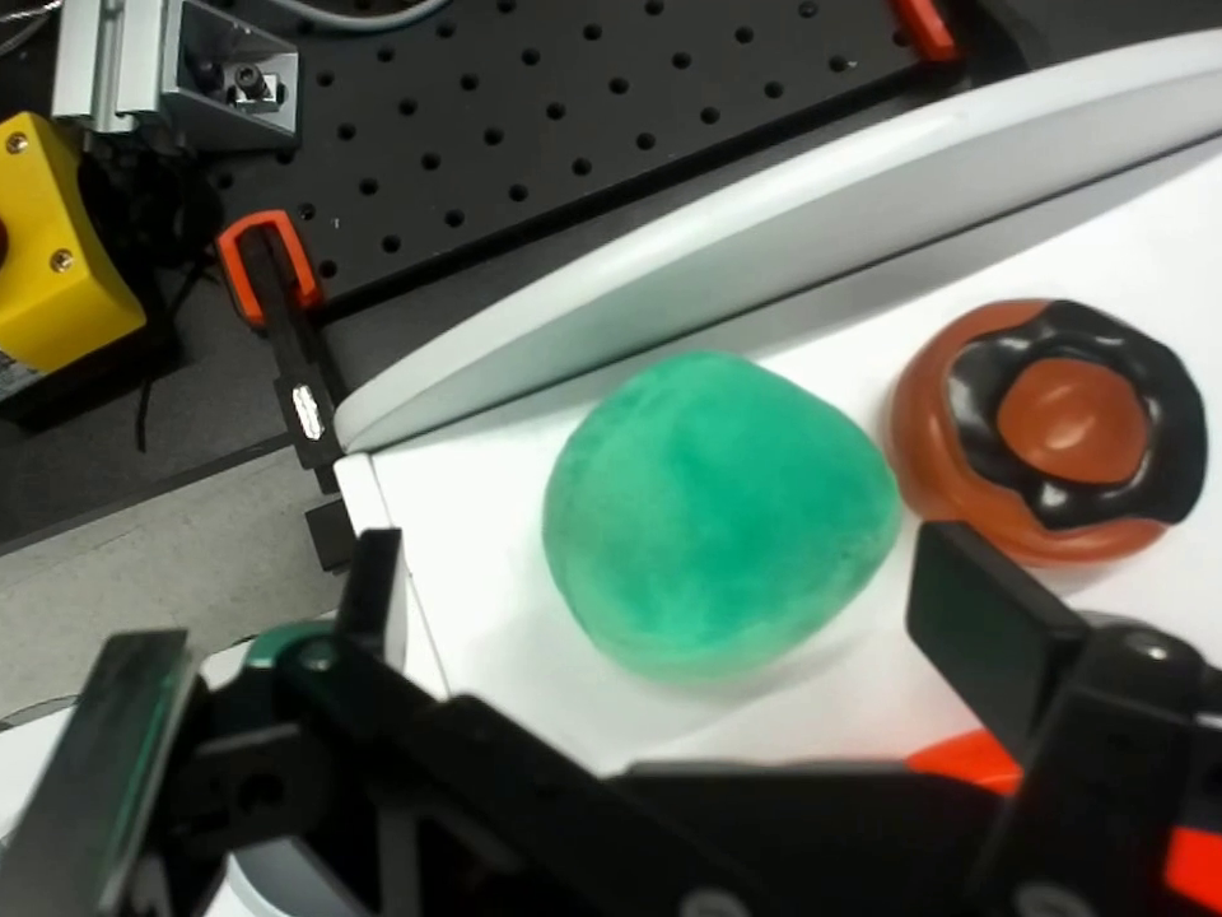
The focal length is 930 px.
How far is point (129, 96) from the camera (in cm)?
32.5
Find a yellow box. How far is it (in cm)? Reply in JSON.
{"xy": [24, 217], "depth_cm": 31.0}
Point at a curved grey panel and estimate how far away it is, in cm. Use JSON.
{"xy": [763, 261], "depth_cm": 20.3}
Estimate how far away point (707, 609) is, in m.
0.162
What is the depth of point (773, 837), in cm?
8.8
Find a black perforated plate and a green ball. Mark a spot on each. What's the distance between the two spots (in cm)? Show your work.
Black perforated plate: pixel (536, 140), depth ≈ 35.1 cm
Green ball: pixel (718, 516), depth ≈ 16.1 cm
Gap in the image plane ≈ 13.1 cm
Depth gap = 35.1 − 16.1 = 19.0 cm
Distance = √(gap in the image plane² + depth gap²) = √(13.1² + 19.0²) = 23.1 cm
